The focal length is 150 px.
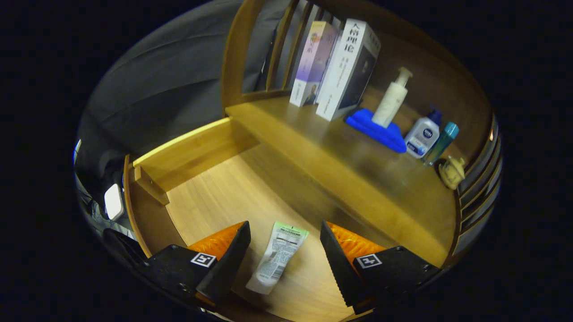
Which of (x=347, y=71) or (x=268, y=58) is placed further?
(x=268, y=58)

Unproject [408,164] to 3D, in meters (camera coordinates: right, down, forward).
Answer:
(0.223, -0.006, 0.207)

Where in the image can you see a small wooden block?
[152,185]

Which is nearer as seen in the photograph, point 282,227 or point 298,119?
point 282,227

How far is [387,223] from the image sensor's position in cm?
11.8

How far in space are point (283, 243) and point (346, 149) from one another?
18.1 cm

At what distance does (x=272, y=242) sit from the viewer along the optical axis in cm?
18.7

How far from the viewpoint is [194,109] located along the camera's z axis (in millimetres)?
599

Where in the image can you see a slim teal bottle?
(441, 143)

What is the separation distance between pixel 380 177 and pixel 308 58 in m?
0.250

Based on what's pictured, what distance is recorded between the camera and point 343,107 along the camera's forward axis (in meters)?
0.243

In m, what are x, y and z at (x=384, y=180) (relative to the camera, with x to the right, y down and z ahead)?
(0.125, 0.020, 0.163)

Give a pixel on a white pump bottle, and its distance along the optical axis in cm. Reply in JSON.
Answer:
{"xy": [392, 99], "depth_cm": 21.4}

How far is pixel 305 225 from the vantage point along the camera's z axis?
0.214 metres

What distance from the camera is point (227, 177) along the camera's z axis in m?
0.248

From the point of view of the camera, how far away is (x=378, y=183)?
15.7 centimetres

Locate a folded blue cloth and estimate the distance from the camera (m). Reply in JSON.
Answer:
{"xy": [376, 129], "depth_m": 0.228}

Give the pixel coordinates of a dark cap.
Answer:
(434,116)

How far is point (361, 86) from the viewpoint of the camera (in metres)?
0.231

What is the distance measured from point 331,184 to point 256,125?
136 millimetres

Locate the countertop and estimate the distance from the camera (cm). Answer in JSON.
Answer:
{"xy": [339, 165], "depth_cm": 16.8}

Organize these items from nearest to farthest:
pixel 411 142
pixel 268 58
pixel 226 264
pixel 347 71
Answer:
pixel 226 264 → pixel 347 71 → pixel 411 142 → pixel 268 58

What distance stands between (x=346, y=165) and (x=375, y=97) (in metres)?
0.304
